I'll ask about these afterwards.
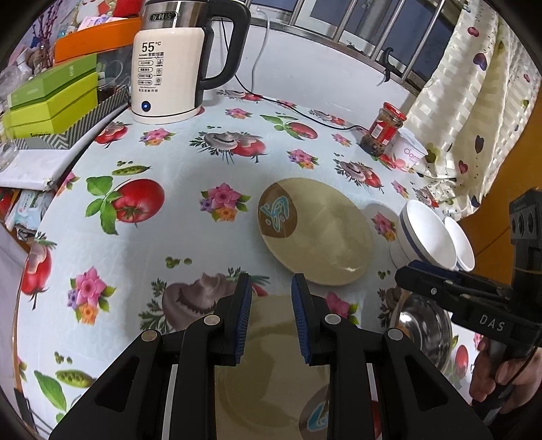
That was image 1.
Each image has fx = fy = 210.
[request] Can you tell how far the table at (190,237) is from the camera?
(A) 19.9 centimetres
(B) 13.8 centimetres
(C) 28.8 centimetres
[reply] (A) 19.9 centimetres
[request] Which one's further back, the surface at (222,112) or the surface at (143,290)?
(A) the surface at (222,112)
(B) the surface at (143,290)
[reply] (A) the surface at (222,112)
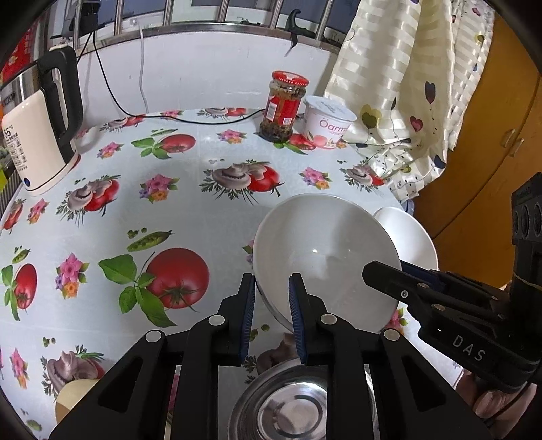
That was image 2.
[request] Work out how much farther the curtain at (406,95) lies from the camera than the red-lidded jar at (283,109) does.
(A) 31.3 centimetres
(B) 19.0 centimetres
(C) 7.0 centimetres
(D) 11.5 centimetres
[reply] (D) 11.5 centimetres
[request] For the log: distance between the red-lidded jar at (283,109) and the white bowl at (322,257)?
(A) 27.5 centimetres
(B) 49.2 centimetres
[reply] (A) 27.5 centimetres
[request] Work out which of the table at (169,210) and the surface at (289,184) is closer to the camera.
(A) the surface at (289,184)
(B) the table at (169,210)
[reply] (B) the table at (169,210)
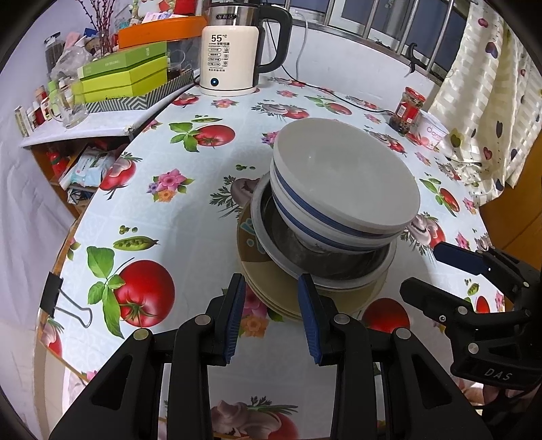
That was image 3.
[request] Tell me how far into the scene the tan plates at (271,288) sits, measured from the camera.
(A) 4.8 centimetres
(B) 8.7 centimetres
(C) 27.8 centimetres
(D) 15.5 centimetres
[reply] (D) 15.5 centimetres
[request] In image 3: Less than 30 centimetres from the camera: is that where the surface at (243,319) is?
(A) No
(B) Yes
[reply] (B) Yes
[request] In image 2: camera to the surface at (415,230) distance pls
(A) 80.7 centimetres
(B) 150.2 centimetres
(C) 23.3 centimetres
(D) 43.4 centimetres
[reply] (C) 23.3 centimetres
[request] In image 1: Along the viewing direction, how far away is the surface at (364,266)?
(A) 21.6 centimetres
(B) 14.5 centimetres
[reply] (A) 21.6 centimetres
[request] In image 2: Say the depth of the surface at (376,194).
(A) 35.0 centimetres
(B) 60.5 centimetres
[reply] (A) 35.0 centimetres
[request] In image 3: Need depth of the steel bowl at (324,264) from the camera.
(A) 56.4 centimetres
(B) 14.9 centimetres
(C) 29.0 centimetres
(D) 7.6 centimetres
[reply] (B) 14.9 centimetres
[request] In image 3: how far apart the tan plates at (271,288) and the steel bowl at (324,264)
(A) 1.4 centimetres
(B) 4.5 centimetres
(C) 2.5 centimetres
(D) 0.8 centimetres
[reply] (B) 4.5 centimetres
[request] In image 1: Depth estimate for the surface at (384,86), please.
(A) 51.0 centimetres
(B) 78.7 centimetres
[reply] (A) 51.0 centimetres
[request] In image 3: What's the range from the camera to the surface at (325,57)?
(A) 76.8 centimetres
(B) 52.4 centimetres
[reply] (B) 52.4 centimetres
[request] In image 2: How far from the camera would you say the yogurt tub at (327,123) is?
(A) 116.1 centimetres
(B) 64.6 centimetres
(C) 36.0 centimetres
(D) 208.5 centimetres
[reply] (C) 36.0 centimetres
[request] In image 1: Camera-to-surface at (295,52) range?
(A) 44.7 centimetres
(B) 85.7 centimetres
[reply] (A) 44.7 centimetres
